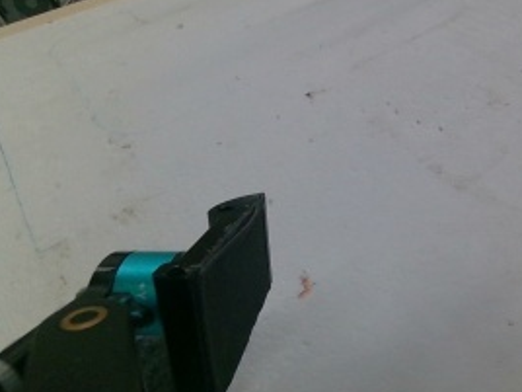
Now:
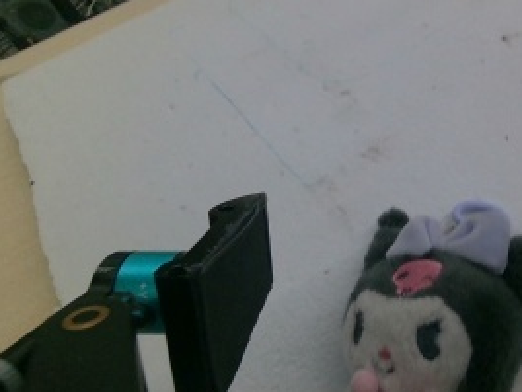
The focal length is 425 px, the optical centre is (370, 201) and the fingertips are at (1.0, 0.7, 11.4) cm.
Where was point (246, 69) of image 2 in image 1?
[37, 117]
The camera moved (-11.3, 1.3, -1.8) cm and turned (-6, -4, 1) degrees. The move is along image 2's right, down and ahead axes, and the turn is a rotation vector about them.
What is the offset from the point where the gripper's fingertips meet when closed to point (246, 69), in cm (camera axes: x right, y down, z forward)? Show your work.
Match in image 1: (37, 117)
Lens distortion: small
Without the rotation = (37, 117) rotated by (6, 4, -1) degrees = (73, 81)
Parallax in x = 73 - 246 = -173 px
Pixels from centre = 73 - 370 = -297 px
Depth = (focal length * move right - pixels from centre * move ahead) / parallax = (425 * (-11.3) - (-297) * (-1.8)) / (-173) = (-4802.5 - 534.6) / (-173) = -5337.1 / (-173) = 30.9 cm
Right of the camera = (x - centre x) * depth / focal length = (246 - 370) * 30.9 / 425 = -9.0 cm
Down from the camera = (y - centre y) * depth / focal length = (69 - 201) * 30.9 / 425 = -9.6 cm
Offset = (right, down, depth) - fingertips = (-9.0, -9.6, 30.9) - (1.0, 0.7, 11.4) = (-10.0, -10.3, 19.5) cm
If I closed now, would that point be between the fingertips? no
